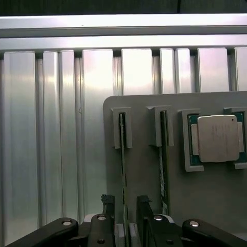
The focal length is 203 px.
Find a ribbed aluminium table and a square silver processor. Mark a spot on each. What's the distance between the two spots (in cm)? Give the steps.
Ribbed aluminium table: pixel (29, 144), depth: about 19.9 cm
Square silver processor: pixel (217, 138), depth: about 18.5 cm
Offset in the image plane: about 17.9 cm
Depth offset = 19.9 - 18.5 = 1.4 cm
Distance = sqrt(offset in the image plane^2 + depth offset^2) = sqrt(17.9^2 + 1.4^2) = 18.0 cm
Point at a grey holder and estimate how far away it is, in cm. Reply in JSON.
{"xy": [209, 201], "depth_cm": 19.6}
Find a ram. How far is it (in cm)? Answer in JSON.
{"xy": [123, 165], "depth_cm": 17.5}
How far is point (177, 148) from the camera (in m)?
0.196
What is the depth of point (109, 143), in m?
0.198
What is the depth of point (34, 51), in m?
0.204
